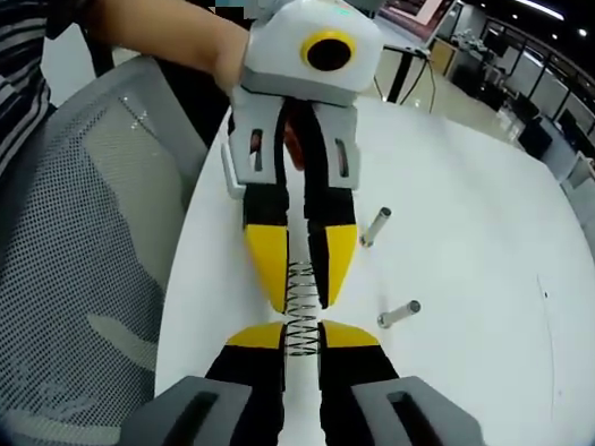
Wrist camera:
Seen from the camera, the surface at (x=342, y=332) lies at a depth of 0.094 m.
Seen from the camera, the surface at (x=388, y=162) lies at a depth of 0.357 m.
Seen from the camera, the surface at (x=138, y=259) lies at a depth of 0.209 m.
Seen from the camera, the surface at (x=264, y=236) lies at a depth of 0.119 m.
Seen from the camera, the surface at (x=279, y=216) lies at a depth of 0.122 m.
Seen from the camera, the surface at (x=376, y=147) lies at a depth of 0.376 m.
